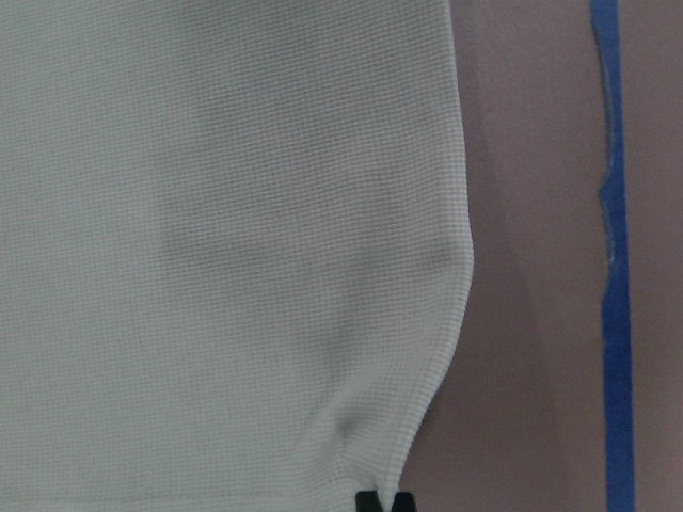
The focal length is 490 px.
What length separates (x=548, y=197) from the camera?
18.6 centimetres

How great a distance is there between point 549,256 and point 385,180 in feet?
0.223

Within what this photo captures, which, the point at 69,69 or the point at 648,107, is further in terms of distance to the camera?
the point at 69,69

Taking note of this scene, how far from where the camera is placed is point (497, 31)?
189 millimetres

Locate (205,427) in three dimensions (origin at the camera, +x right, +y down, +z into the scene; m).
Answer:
(-0.056, 0.071, 0.202)

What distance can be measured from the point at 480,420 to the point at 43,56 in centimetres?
23.6

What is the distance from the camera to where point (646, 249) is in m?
0.181

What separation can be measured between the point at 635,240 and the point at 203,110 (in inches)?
6.89

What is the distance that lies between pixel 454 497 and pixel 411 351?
2.42 inches

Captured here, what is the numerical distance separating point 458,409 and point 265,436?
0.078m

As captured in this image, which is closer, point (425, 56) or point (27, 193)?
point (425, 56)

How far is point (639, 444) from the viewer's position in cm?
18.2

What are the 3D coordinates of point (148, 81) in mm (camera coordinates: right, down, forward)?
(-81, -73, 207)

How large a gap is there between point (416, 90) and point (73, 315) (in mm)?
170

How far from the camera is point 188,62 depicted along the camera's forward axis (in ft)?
0.670

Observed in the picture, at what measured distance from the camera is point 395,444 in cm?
15.9

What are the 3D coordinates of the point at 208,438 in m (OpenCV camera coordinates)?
(-0.055, 0.076, 0.202)

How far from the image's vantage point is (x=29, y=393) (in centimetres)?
21.4

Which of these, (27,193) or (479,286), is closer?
(479,286)

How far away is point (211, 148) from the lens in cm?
20.1

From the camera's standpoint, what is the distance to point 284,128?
197 mm
